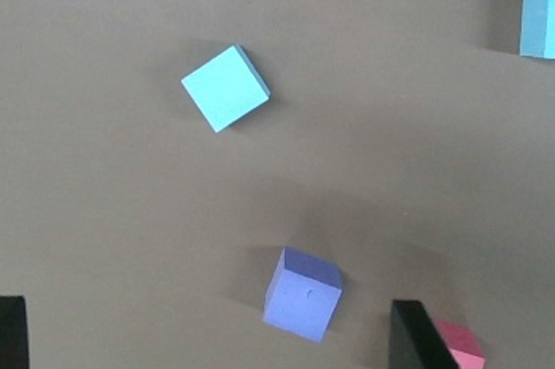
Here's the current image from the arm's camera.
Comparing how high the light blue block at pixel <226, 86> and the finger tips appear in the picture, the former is higher.
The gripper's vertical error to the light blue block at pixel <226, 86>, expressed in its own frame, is 0.040 metres up.
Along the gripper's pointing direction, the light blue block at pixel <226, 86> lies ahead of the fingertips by 0.418 metres.
